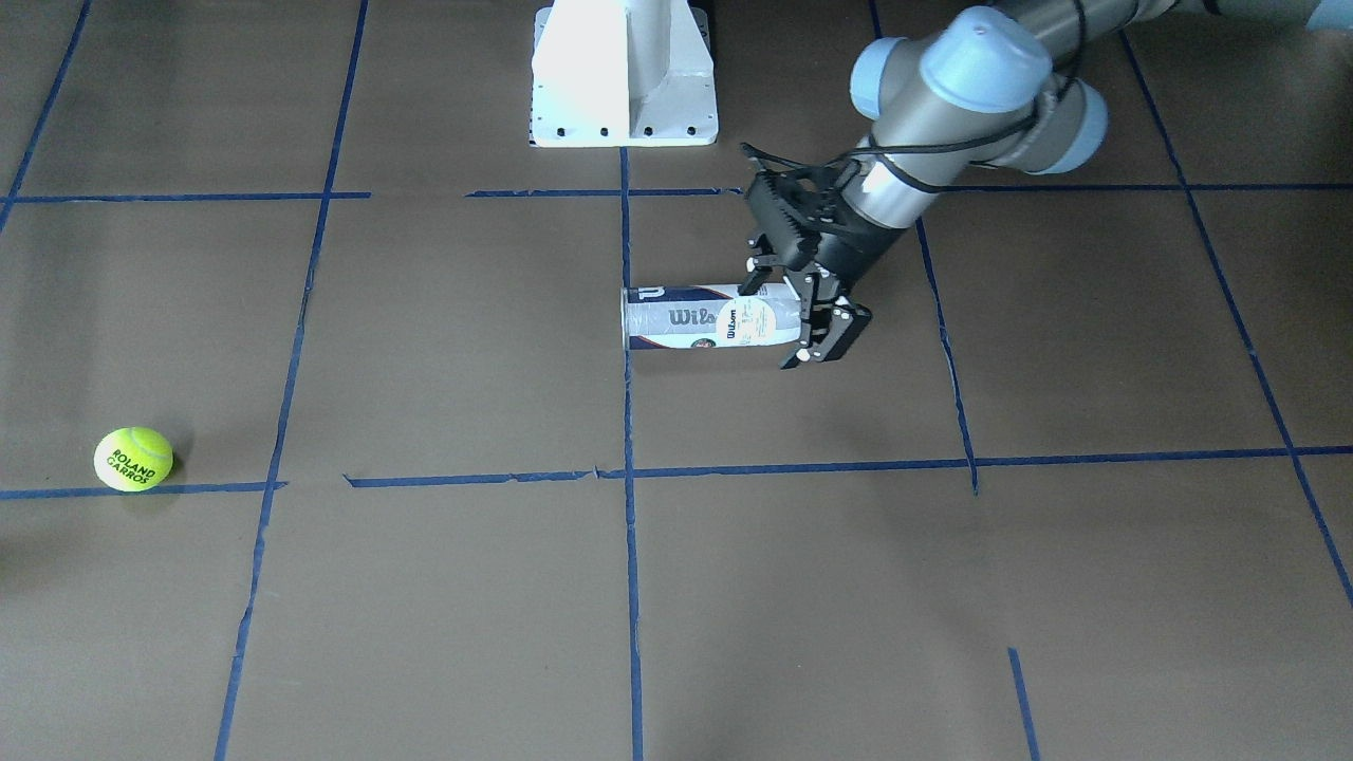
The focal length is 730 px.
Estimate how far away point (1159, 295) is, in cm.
96.8
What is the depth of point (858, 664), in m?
0.76
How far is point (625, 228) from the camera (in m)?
0.97
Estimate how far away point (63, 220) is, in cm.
93.2
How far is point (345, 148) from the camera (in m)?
1.01
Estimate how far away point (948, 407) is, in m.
0.89
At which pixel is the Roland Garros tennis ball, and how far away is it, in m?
(135, 459), 0.758 m
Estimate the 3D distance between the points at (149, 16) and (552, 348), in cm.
82.7
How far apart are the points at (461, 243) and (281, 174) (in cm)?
26.9
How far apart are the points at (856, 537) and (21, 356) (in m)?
0.99
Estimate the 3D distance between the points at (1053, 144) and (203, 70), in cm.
112.3
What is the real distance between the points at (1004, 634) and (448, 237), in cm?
81.5
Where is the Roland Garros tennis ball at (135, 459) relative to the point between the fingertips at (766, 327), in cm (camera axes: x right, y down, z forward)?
-65.1, 13.4, 3.6
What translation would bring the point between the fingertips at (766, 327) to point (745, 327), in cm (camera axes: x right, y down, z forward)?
-0.9, -1.0, 12.8
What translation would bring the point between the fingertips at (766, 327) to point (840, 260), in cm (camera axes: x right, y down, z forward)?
4.8, -4.6, -11.5
